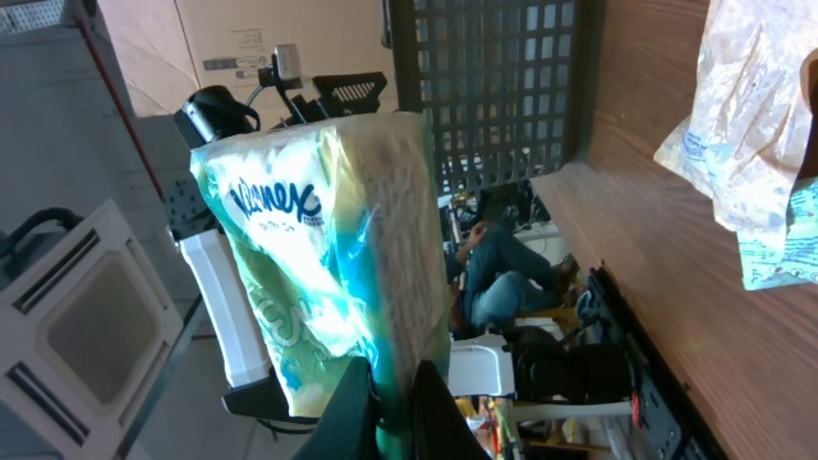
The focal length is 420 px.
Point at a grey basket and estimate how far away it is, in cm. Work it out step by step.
Position in the image: (490, 81)
Opposite edges: (399, 98), (574, 92)
Apparent size = √((574 − 399)² + (98 − 92)²) = 175 px
Physical size ≈ 24.2 cm
Depth = focal length × physical size ÷ apparent size = 420 × 24.2 ÷ 175 = 58.1 cm
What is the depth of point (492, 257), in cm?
188.9
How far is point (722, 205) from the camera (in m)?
0.292
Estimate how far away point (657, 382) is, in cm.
44.2
